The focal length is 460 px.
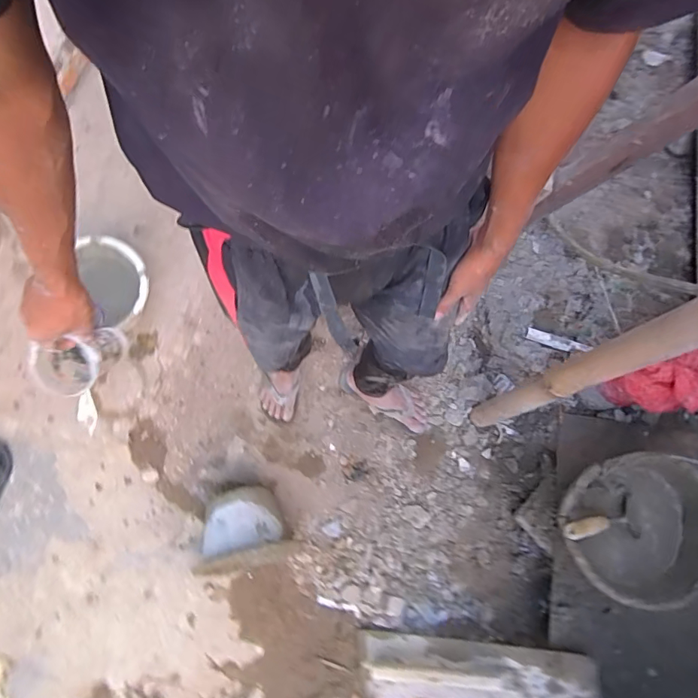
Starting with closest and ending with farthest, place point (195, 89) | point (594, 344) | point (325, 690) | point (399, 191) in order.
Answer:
1. point (195, 89)
2. point (399, 191)
3. point (325, 690)
4. point (594, 344)

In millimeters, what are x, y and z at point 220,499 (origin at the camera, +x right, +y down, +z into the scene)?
(-308, 362, 1080)

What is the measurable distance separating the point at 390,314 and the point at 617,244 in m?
0.98

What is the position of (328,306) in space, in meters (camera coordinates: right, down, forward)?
(-0.024, -0.047, 0.510)

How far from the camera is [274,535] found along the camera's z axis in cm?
106.8

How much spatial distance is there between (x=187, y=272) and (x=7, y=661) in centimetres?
106.7

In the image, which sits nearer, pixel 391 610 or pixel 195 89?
pixel 195 89

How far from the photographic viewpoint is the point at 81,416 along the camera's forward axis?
3.877 feet

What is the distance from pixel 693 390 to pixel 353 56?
103.7 cm

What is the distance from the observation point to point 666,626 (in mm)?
1060

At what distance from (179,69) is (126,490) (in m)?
1.23

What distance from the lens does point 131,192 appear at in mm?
1286

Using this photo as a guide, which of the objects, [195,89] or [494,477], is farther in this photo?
[494,477]

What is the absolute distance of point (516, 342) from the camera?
1.28 m

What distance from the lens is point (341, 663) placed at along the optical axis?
1.13 meters

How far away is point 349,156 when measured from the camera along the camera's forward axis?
0.29 m

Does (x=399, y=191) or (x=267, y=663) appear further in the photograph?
(x=267, y=663)

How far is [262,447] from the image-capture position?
1219 millimetres

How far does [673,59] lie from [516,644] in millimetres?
1158

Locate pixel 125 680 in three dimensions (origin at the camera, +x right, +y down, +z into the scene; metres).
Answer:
(-0.551, 0.815, 1.092)

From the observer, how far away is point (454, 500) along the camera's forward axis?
1.20 m

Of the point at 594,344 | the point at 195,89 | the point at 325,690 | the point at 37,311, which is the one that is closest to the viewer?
the point at 195,89

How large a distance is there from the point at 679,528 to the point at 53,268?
1.18m
